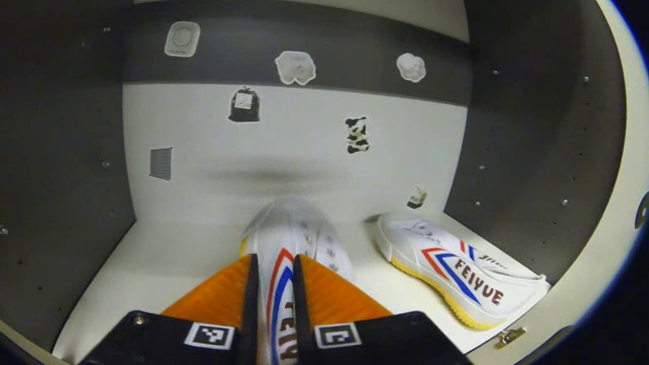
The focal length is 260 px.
Guess how far point x=416, y=148 is from the lens.
35.7 centimeters
Could you estimate how far point x=211, y=45 is from the camera?
21.8 centimeters
Find the depth of point x=121, y=251.
22.1 centimeters
For the log: distance between point x=211, y=144 and point x=121, y=251?
18.9 centimeters
